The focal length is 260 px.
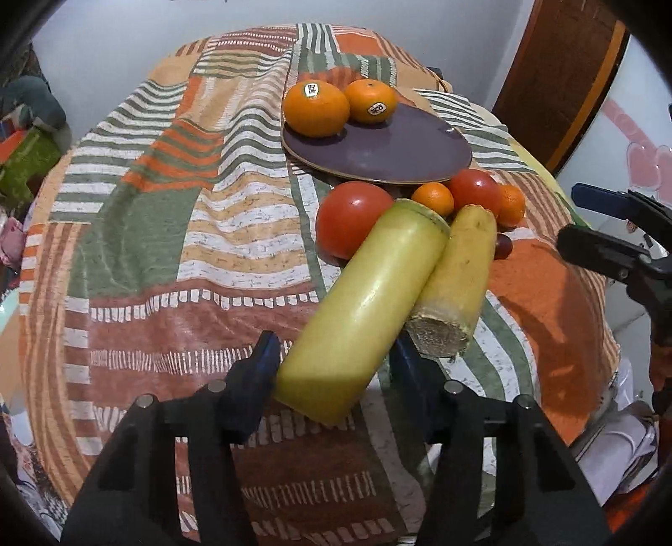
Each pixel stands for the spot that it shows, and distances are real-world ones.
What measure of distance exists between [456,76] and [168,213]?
208.0cm

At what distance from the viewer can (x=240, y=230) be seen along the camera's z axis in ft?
0.538

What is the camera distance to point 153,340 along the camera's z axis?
0.392ft

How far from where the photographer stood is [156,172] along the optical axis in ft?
0.596

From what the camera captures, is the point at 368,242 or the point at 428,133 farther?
the point at 428,133

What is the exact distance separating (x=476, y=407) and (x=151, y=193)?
252mm

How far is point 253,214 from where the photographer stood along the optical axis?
0.169 m

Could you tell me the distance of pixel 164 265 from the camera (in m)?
0.139

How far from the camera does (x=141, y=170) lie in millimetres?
168

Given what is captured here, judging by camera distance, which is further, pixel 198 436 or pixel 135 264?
pixel 135 264

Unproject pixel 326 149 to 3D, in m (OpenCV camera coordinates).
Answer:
(-0.009, -0.115, 0.225)

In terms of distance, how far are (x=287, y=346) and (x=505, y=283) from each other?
0.144 metres

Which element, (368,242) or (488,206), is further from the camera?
(488,206)

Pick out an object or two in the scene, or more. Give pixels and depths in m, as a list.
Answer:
- yellow-green cut cane-like stalk (366, 294): 0.101 m

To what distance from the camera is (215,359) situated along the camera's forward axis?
11.4 cm

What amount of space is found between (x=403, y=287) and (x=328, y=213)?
6.2 cm

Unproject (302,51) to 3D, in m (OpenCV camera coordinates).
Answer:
(-0.067, -0.421, 0.360)

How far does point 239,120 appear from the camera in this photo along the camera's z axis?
0.732ft
